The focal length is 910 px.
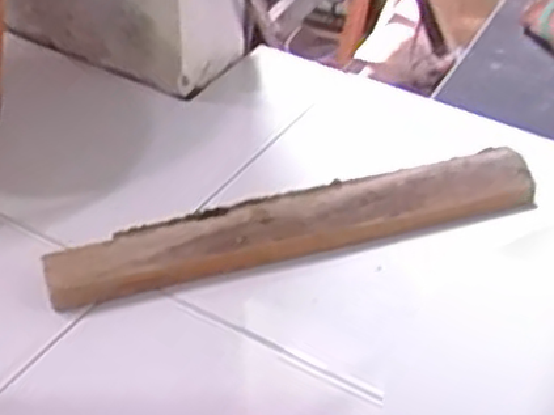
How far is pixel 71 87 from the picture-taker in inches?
41.45

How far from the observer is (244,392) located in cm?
68.0

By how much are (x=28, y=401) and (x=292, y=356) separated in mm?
203

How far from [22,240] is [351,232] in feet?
0.953

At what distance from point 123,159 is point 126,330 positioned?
1.124 feet

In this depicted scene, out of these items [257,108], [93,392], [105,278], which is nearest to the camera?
[93,392]

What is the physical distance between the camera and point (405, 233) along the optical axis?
0.825 metres

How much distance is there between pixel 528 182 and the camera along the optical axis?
852 mm

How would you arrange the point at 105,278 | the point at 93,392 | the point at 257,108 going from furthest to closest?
1. the point at 257,108
2. the point at 105,278
3. the point at 93,392

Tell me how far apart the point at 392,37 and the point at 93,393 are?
1.449m

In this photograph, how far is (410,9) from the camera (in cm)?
191.6

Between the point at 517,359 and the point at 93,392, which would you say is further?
the point at 517,359

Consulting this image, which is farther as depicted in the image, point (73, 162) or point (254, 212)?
point (73, 162)

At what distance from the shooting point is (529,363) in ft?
2.485

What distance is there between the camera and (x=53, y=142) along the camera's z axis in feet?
3.463

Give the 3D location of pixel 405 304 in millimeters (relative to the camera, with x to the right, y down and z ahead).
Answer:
(112, 85, 790)

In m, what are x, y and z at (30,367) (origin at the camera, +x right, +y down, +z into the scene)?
(-0.190, 0.123, 0.699)

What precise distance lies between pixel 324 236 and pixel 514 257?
183 mm

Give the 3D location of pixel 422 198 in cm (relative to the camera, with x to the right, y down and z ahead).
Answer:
(13.5, -0.8, 83.7)

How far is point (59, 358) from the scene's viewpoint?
27.84 inches

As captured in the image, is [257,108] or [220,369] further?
[257,108]

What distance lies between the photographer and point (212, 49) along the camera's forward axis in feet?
3.331

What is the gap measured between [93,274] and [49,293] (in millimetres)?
41
